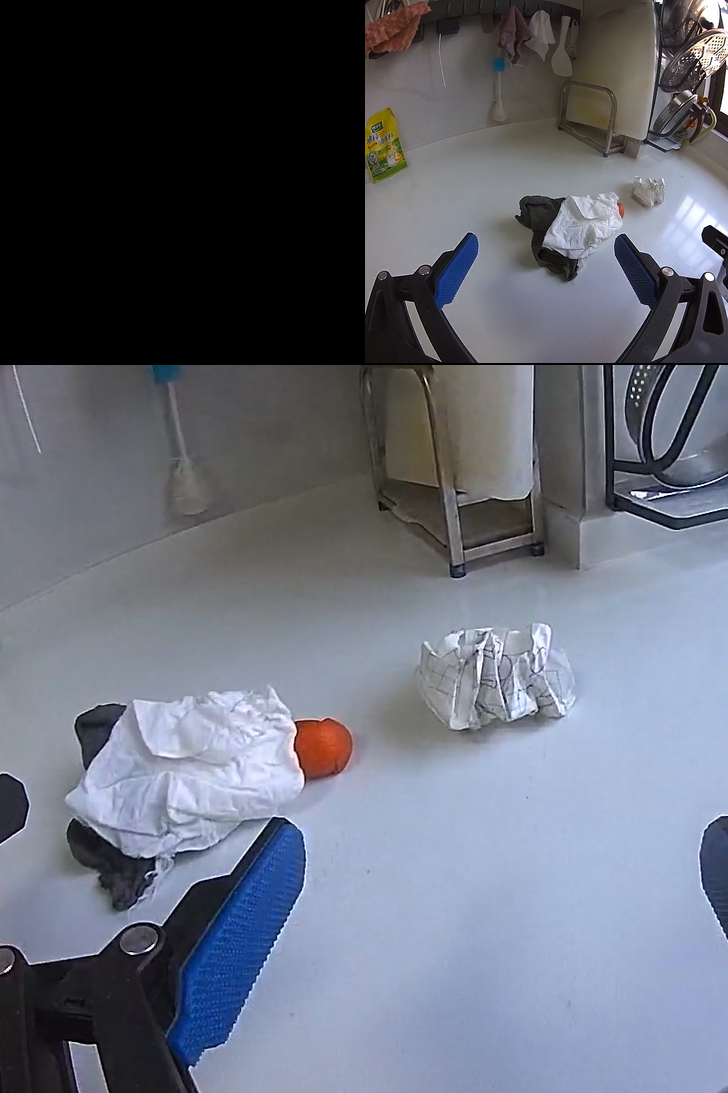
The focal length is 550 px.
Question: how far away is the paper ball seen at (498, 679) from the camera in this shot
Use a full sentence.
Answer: The paper ball seen at (498, 679) appears at a camera distance of 9.7 inches.

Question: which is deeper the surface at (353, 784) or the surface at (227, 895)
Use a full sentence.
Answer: From the camera's viewpoint, the farther of the surface at (353, 784) and the surface at (227, 895) is the surface at (353, 784).

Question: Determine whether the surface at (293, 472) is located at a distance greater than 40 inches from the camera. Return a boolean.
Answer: False

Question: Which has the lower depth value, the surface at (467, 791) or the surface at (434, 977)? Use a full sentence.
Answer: Of the surface at (467, 791) and the surface at (434, 977), the shallower in depth is the surface at (434, 977).

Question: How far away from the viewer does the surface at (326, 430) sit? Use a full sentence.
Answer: The scene depth at the surface at (326, 430) is 20.3 inches.

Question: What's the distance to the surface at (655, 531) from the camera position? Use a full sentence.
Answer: From the lens, the surface at (655, 531) is about 14.6 inches away.

